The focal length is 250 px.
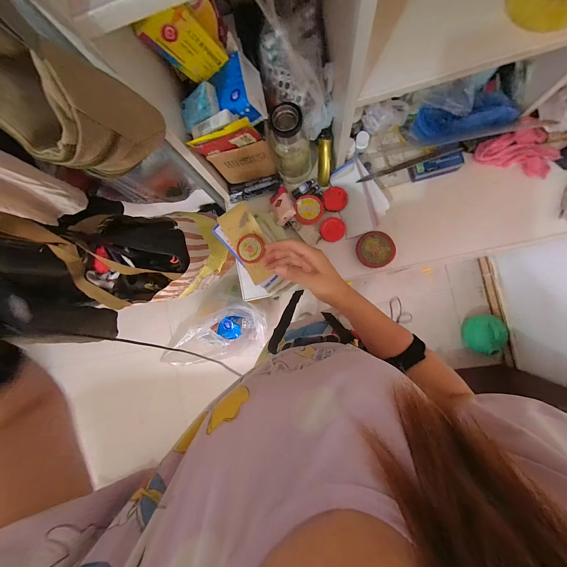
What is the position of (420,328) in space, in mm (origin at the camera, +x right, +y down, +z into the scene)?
(692, 227, 1265)

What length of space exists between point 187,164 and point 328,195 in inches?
13.07

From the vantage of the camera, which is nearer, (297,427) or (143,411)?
(297,427)

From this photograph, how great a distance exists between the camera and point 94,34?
0.858 ft

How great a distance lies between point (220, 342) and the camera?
1207 millimetres

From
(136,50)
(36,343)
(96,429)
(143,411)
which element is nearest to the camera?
(136,50)

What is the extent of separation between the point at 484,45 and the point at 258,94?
0.371 m

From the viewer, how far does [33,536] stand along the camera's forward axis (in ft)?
0.547

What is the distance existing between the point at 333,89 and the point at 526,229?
549mm

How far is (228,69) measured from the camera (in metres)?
0.428

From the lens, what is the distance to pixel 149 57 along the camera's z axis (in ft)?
1.225

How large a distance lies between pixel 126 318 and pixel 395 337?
4.498 feet

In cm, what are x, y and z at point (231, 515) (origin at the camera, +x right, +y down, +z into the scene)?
(-3.4, 14.9, 16.2)

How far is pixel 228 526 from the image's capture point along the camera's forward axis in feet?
0.517

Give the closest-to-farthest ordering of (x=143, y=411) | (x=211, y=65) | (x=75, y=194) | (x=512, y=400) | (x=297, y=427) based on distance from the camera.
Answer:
(x=297, y=427), (x=512, y=400), (x=211, y=65), (x=75, y=194), (x=143, y=411)

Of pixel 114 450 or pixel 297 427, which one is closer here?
pixel 297 427

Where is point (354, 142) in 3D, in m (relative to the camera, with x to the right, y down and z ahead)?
(0.169, -0.335, 0.598)

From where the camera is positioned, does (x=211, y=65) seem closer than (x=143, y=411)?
Yes

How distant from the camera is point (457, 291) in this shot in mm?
1231

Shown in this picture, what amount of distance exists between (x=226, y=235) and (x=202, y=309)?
0.810 metres

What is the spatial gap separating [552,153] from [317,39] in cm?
56.8

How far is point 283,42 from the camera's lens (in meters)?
0.411

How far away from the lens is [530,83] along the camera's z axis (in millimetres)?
500
